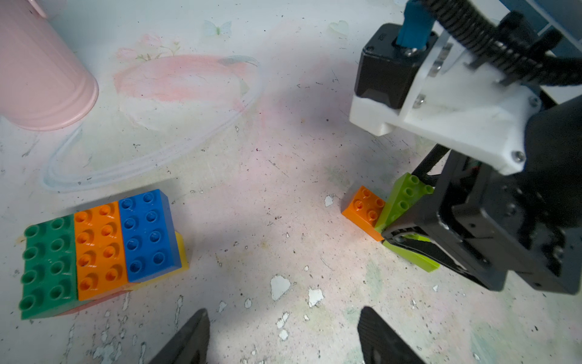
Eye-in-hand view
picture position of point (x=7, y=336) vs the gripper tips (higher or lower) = lower
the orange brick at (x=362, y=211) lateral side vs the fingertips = right
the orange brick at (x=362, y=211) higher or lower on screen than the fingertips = higher
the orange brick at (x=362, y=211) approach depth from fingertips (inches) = 4.5
